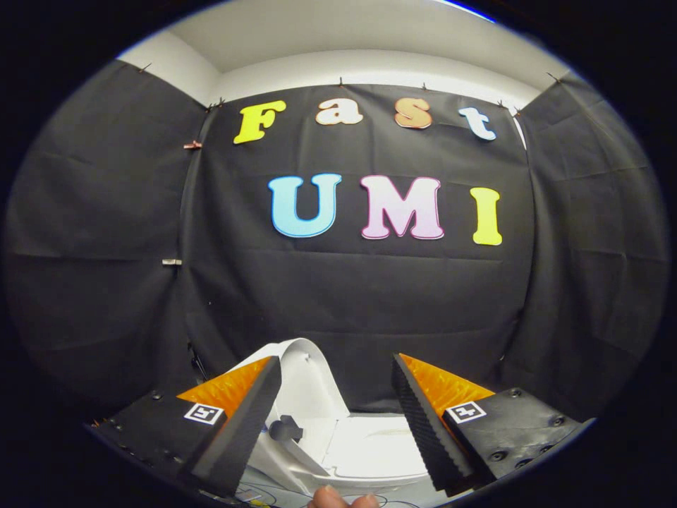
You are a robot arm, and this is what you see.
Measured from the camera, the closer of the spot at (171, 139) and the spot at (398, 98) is the spot at (171, 139).
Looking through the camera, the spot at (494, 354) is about 34.9 in away.
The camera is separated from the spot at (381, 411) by 37.2 in.
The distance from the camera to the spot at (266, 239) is 38.2 in.
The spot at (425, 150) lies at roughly 36.1 in from the camera.
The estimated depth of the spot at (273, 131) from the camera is 38.5 in.
